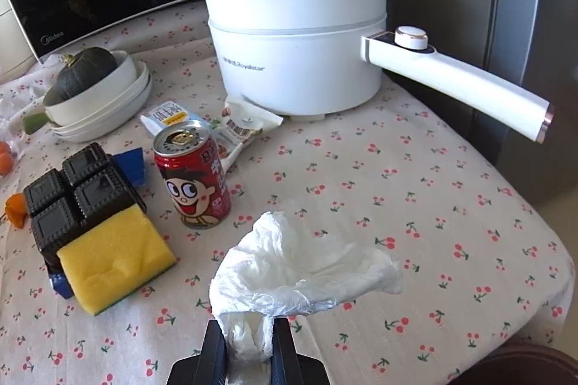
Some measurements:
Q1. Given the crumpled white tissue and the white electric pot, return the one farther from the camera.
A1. the white electric pot

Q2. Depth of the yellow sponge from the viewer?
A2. 263 mm

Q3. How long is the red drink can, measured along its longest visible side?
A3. 100 mm

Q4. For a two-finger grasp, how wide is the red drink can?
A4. 51 mm

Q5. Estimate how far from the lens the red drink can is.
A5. 268 mm

